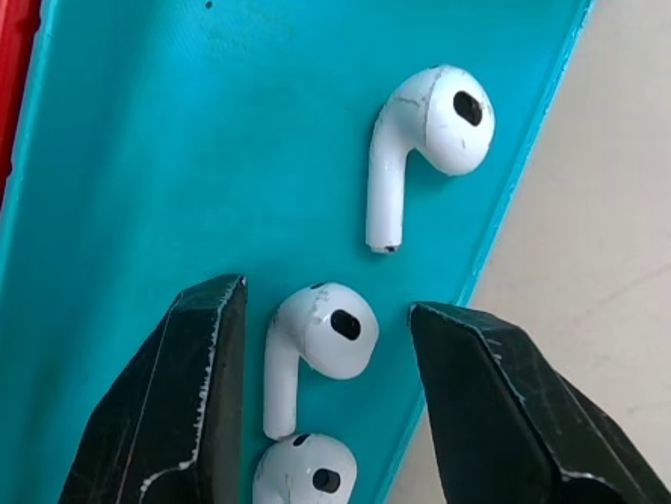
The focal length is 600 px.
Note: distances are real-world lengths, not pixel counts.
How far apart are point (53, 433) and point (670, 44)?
128mm

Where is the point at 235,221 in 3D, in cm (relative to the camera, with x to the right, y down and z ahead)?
(-1.7, -0.5, 10.0)

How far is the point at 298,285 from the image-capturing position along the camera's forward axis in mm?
104

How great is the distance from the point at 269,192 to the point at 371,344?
3.1 cm

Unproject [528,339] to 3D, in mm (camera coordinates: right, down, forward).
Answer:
(27, 12, 86)

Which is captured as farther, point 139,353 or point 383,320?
point 383,320

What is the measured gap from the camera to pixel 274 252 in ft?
0.334

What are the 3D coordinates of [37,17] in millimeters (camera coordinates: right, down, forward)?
(-35, -28, 69)

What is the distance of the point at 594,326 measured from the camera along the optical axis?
117 millimetres

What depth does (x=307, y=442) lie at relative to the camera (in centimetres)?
10.5

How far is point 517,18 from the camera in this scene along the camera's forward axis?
0.334 feet

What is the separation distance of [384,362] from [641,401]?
0.055m

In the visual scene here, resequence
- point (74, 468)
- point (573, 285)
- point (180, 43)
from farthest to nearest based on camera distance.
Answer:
point (573, 285)
point (180, 43)
point (74, 468)

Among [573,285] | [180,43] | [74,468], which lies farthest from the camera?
[573,285]

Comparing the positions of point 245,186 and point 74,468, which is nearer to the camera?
point 74,468

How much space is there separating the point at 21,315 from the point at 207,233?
3.1 cm

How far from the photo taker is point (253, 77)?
3.77 inches

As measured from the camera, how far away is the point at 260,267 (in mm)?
102

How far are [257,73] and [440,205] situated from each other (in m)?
0.038

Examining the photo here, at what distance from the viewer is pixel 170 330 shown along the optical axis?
0.270ft

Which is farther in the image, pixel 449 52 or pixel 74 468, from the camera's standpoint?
pixel 449 52

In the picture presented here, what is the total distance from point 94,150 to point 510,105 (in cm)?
6.9

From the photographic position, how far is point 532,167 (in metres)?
0.108
